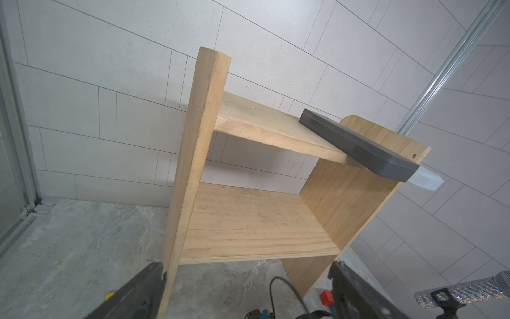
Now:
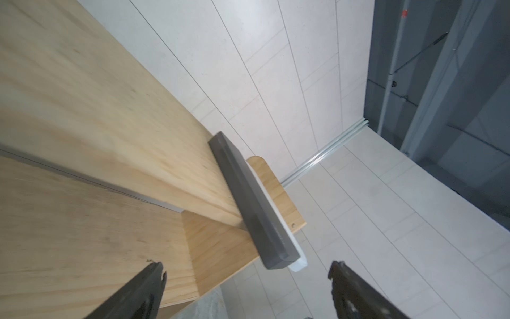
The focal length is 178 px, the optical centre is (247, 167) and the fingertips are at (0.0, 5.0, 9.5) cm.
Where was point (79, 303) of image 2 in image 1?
[262, 246]
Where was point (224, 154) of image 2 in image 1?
[314, 121]
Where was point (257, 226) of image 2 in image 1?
[360, 151]
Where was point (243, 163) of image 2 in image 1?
[334, 122]
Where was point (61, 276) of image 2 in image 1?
[248, 232]
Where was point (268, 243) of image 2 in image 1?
[374, 158]
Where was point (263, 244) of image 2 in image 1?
[372, 163]
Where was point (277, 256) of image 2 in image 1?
[387, 163]
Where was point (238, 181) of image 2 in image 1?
[332, 131]
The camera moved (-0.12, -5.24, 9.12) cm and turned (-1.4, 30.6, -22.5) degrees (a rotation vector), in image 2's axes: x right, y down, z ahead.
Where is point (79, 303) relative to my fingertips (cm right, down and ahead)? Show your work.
Match in image 1: (262, 246)
Lens distortion: small
Without the rotation = (262, 246) rotated by (1.4, -30.6, 22.5) degrees = (126, 232)
Parallax in y = 232 - 303 = -71 px
Pixels from centre = 232 - 167 = 65 px
Depth = (focal length * move down - pixels from centre * move ahead) / parallax = (178 * (-5.24) - 65 * 9.12) / (-71) = (-932.72 - 592.8) / (-71) = -1525.52 / (-71) = 21.5 cm
Right of the camera ≈ -20.4 cm
Down from the camera ≈ 15.4 cm
Offset = (right, down, depth) - fingertips = (-20.4, 15.4, 21.5) - (0.0, 5.0, 9.5) = (-20.4, 10.4, 12.0) cm
Would closing now pinch that exact spot? no
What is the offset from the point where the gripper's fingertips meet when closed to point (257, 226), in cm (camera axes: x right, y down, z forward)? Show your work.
Match in image 1: (360, 151)
Lens distortion: small, but non-square pixels can throw off triangulation
Estimated depth ≈ 19.7 cm
Right of the camera ≈ 1.1 cm
Down from the camera ≈ 6.1 cm
Offset = (right, down, depth) - fingertips = (1.1, 6.1, 19.7) - (0.0, 5.0, 9.5) = (1.1, 1.1, 10.2) cm
Would closing now pinch that exact spot? no
